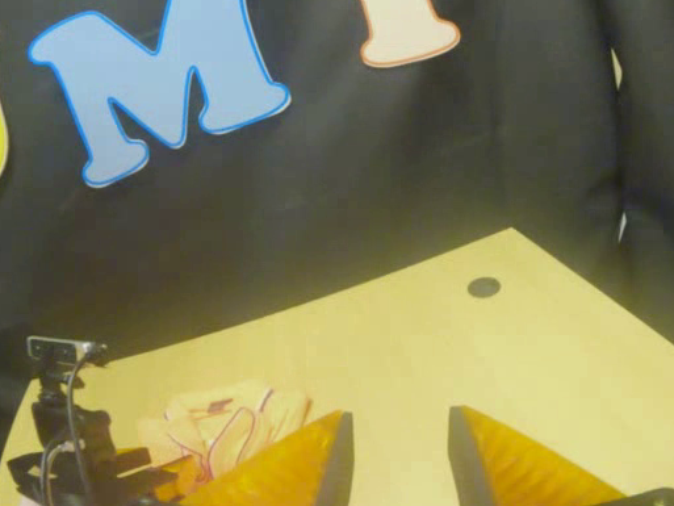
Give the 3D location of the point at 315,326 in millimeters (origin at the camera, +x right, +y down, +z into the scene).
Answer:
(-36, 138, 683)

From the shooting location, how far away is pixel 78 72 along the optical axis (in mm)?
504

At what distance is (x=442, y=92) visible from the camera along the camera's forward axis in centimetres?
63.5

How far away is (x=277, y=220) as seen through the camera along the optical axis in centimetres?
69.5

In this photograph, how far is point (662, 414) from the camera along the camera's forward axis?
1.013 ft

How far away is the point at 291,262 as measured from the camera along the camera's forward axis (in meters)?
0.735

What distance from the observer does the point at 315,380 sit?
56.2 cm

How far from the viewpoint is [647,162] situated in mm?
532

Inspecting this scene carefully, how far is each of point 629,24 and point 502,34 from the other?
0.221 metres

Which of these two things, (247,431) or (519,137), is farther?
(519,137)

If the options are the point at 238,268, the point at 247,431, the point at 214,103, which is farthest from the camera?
the point at 238,268

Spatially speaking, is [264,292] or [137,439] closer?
[137,439]

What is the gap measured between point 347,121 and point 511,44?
0.319 metres

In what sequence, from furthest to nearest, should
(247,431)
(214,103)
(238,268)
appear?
(238,268) → (214,103) → (247,431)

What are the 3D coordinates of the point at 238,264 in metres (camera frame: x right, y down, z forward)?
(-0.172, 0.024, 0.715)

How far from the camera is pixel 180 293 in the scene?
2.346ft

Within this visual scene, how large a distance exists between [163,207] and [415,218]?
43.9 cm

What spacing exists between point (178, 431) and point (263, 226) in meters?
0.393

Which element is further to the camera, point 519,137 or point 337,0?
point 519,137

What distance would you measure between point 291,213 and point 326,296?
18.9cm

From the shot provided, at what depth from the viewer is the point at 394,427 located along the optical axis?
44.6cm

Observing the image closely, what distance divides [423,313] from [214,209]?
15.01 inches

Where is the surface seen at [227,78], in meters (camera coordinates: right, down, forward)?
(-0.173, -0.294, 0.570)
